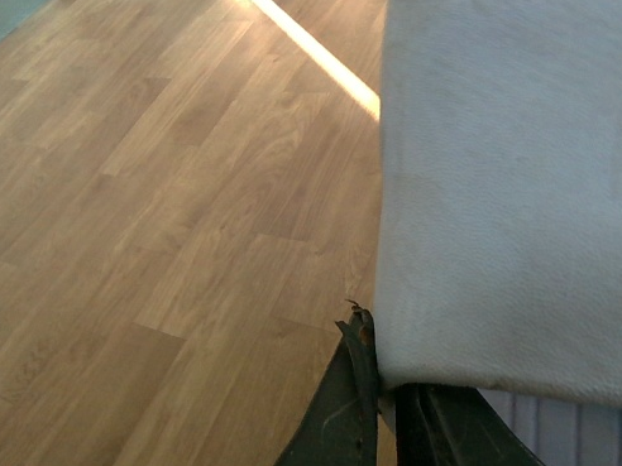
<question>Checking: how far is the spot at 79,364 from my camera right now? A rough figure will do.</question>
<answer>Maybe 79 cm.</answer>
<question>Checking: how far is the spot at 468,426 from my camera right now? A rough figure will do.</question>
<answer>Maybe 7 cm.</answer>
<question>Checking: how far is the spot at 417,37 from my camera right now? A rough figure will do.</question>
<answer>Maybe 10 cm.</answer>
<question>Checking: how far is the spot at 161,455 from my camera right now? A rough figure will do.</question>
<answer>Maybe 66 cm.</answer>
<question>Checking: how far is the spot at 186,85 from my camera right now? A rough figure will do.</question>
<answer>Maybe 122 cm.</answer>
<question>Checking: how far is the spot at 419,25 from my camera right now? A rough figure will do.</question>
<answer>Maybe 10 cm.</answer>
